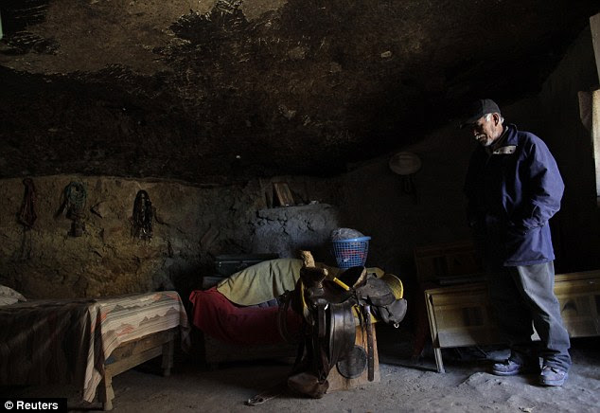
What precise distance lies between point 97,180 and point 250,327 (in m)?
2.46

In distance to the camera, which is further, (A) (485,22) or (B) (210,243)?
(B) (210,243)

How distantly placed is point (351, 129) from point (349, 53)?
42.0 inches

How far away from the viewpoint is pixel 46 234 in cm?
430

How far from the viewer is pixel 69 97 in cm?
357

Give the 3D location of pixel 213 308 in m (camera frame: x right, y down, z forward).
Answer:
(-0.76, 0.89, 3.58)

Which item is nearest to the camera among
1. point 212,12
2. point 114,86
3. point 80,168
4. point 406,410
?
point 406,410

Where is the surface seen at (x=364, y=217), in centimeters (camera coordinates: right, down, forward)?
(75, 13, 472)

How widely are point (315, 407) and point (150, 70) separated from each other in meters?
2.82

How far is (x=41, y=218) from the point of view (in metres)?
4.31

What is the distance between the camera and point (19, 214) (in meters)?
4.23

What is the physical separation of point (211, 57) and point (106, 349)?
7.48ft

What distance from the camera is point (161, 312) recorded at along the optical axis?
130 inches

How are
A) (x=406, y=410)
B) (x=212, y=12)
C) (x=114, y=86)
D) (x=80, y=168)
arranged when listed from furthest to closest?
(x=80, y=168), (x=114, y=86), (x=212, y=12), (x=406, y=410)

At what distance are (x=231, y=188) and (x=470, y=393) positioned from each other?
3447 millimetres

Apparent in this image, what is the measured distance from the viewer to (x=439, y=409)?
229 centimetres

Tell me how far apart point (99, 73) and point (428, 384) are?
11.2 ft

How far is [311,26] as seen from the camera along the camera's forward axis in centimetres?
310

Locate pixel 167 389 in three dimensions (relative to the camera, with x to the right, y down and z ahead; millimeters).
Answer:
(-1006, 1386, 3100)

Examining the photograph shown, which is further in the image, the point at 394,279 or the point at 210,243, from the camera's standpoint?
the point at 210,243

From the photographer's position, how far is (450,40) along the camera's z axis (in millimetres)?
3381

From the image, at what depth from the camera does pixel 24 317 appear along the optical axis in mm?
2656
